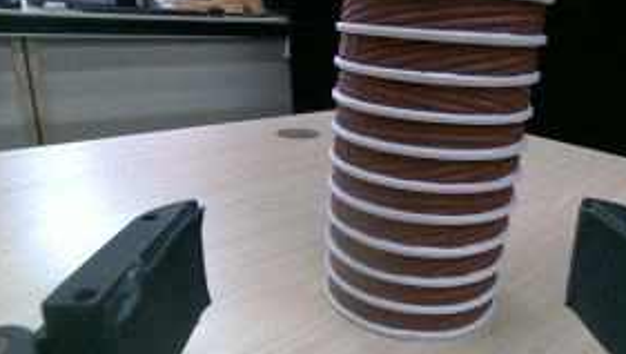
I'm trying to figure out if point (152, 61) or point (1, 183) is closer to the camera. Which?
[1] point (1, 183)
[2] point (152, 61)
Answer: 1
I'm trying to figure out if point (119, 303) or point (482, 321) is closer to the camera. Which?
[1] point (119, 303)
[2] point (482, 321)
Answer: 1
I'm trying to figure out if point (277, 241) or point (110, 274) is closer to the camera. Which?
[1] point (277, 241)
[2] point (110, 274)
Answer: 2
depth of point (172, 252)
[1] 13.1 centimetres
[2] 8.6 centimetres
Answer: 2
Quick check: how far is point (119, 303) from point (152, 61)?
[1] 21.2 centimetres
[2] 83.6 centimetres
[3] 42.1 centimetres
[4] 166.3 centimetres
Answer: 4
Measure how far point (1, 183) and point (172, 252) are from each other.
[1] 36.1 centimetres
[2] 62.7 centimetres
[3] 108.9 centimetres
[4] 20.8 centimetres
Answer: 1
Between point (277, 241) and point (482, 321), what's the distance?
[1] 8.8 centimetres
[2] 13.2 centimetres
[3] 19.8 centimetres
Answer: 2
